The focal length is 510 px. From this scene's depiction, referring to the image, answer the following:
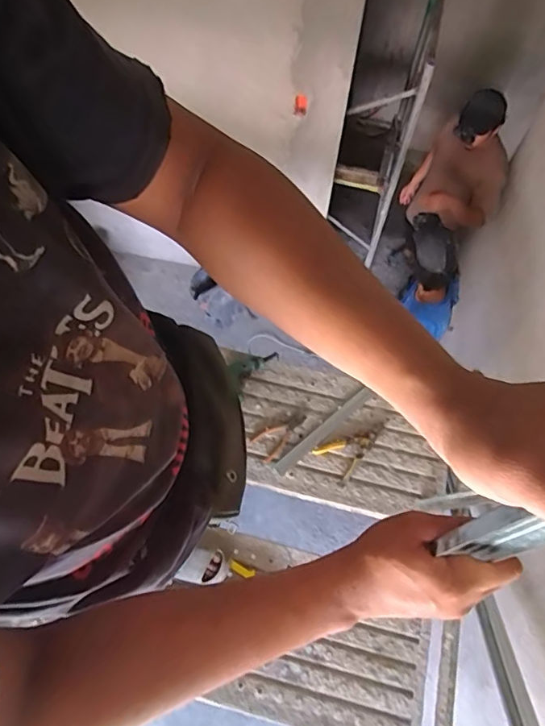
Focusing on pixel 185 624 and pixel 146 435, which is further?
pixel 146 435

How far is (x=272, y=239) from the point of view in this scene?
1.063 feet

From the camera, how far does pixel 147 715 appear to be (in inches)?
13.88

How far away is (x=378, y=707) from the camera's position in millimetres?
1267

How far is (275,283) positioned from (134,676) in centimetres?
29.9

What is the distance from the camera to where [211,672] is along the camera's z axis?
36.8 centimetres

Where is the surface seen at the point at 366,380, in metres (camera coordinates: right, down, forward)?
(0.054, 0.010, 0.294)

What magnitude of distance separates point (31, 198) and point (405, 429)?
140.9 cm

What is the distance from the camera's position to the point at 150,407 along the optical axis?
444 millimetres

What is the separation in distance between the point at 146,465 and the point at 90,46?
309 mm

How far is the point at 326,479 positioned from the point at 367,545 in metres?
1.11

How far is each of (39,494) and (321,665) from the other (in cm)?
122.8

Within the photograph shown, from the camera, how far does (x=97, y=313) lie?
0.35 m

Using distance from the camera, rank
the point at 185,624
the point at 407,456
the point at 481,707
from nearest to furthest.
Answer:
the point at 185,624 < the point at 407,456 < the point at 481,707

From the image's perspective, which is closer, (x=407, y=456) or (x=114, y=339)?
(x=114, y=339)

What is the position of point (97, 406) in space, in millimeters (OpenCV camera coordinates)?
(-132, 33, 385)

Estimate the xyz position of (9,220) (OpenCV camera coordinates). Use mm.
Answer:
(-141, -77, 275)

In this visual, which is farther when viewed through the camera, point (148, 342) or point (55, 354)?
point (148, 342)

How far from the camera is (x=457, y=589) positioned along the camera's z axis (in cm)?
35.0

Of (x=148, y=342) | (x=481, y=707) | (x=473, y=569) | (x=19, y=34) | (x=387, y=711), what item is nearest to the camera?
(x=19, y=34)

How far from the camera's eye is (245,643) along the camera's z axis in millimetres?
376

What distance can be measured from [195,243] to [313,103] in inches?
90.59

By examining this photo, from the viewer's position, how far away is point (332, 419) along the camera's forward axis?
1560 millimetres
